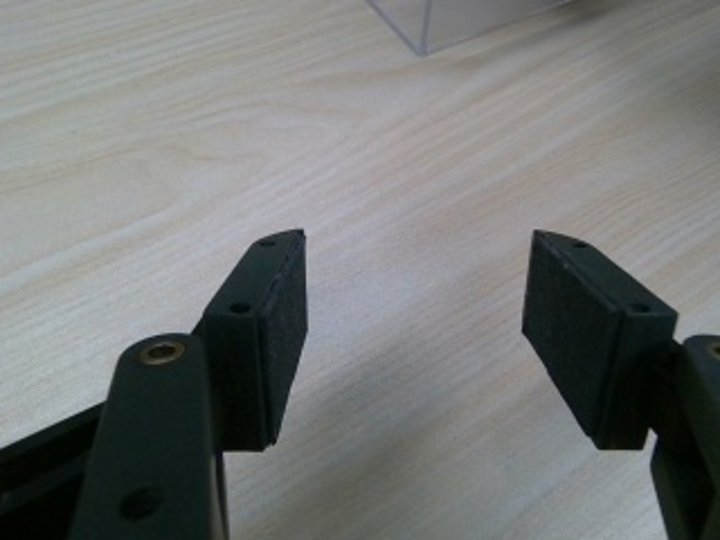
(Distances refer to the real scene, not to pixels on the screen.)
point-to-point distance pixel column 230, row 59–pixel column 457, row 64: 8.6 cm
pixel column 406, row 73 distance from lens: 18.5 cm
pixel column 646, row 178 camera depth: 16.3 cm
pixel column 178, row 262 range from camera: 14.4 cm
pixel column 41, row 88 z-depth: 17.6 cm
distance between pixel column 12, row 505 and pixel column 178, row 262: 8.8 cm
